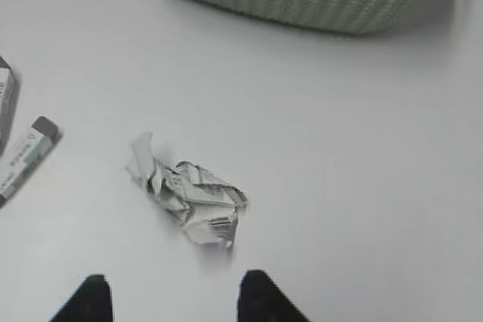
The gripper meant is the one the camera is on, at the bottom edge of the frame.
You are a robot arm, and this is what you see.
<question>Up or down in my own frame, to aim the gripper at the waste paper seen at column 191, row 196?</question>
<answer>In the gripper's frame, pointing straight at the waste paper seen at column 191, row 196 requires the gripper to move down.</answer>
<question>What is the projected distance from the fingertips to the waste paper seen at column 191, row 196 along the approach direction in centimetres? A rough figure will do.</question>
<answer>That'd be 18 cm.</answer>
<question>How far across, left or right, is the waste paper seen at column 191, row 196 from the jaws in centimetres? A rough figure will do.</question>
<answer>Roughly 1 cm to the right for the waste paper seen at column 191, row 196.</answer>
